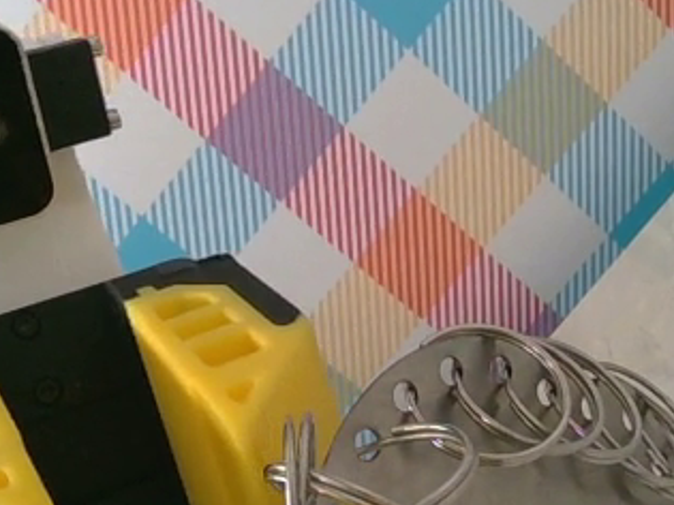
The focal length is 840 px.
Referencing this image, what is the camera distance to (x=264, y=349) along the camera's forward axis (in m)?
0.139

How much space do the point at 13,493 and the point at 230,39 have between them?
649mm

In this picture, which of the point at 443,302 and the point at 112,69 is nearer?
the point at 112,69

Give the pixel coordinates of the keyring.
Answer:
[441, 499]

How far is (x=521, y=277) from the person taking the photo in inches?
31.74

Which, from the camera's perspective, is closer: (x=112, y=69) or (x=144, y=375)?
(x=144, y=375)

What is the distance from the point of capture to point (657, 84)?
31.35 inches

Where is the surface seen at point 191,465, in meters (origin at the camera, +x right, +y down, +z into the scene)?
(-0.027, 0.039, 0.154)

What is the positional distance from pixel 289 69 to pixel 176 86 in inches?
3.91

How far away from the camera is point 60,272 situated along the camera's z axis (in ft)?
0.605

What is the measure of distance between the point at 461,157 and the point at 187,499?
2.045ft

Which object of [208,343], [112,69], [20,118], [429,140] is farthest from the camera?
[429,140]

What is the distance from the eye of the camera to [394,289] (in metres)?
0.785

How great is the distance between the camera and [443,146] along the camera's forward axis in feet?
2.522

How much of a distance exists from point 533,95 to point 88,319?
2.164 ft

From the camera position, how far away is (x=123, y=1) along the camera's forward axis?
0.697 metres

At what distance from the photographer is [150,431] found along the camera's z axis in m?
0.185

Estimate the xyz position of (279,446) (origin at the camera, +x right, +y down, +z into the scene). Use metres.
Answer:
(-0.009, 0.028, 0.123)
